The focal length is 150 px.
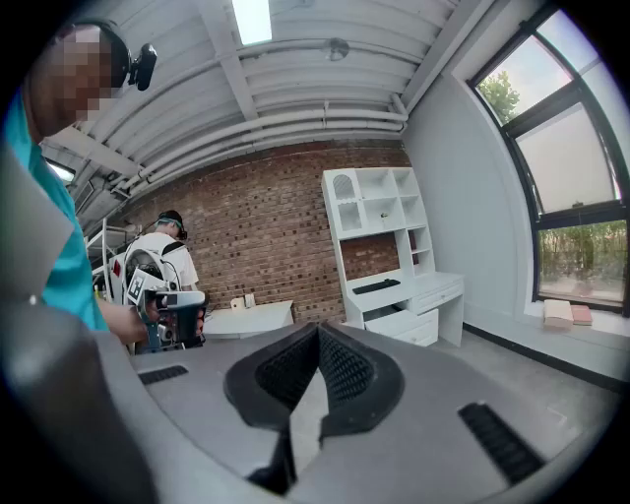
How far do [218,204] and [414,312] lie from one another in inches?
87.82

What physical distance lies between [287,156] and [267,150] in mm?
290

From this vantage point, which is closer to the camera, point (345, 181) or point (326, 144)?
point (345, 181)

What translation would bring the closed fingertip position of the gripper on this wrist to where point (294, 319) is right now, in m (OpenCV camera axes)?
(-0.264, 0.688, 1.448)

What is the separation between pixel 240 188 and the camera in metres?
1.543

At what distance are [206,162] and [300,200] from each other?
1382 millimetres

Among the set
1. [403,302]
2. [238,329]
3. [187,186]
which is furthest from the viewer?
[187,186]

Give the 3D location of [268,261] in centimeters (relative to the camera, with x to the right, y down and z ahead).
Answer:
(-55.1, 9.6, 155.7)

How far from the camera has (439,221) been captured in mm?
1448

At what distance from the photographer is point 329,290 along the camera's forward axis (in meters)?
1.596

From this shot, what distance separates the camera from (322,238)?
160.2 cm

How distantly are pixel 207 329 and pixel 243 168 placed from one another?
5.704 ft

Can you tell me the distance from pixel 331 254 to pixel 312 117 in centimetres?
145.8

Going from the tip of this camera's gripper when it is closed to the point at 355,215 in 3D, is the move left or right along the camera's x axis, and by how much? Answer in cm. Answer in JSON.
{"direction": "right", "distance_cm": 34.2}

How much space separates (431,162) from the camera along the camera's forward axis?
4.363 feet

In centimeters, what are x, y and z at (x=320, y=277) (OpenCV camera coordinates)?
(1.2, 26.7, 159.3)

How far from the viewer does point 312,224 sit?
1.596 m

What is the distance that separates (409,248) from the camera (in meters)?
1.341

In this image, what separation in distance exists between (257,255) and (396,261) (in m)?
1.589

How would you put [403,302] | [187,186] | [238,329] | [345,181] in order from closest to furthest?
[238,329]
[403,302]
[345,181]
[187,186]

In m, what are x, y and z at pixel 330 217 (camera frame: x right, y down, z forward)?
(0.107, -0.346, 1.432)

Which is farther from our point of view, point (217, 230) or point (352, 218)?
point (217, 230)

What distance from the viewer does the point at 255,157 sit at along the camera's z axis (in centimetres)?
157.2

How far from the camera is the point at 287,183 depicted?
1.583m

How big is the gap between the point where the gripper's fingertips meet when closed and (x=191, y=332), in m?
0.282

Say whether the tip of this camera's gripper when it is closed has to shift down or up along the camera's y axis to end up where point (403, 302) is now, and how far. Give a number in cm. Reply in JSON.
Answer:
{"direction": "down", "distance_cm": 35.0}

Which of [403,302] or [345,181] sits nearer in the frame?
[403,302]
